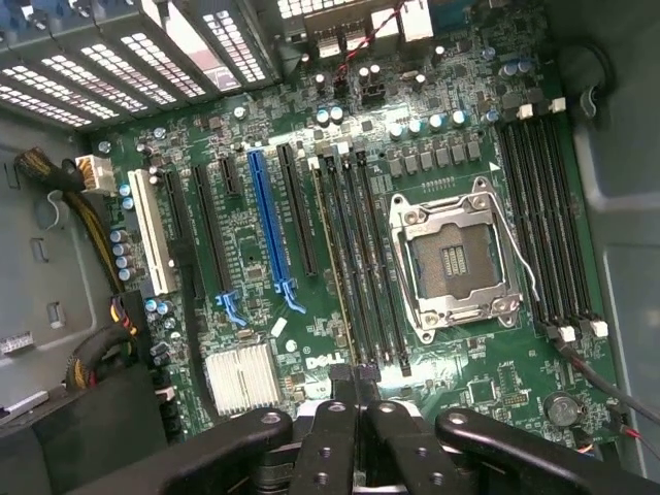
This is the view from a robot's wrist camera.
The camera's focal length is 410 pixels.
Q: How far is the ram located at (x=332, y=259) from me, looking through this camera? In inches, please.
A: Around 10.9 inches
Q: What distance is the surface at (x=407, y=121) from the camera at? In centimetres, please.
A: Around 27.3 centimetres
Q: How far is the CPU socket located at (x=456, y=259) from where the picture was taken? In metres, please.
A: Around 0.273 metres
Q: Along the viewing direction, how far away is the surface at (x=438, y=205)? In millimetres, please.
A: Around 271 millimetres
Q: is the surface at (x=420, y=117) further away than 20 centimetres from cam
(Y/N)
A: Y
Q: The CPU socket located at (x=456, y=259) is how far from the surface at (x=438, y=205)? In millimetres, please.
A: Around 38 millimetres
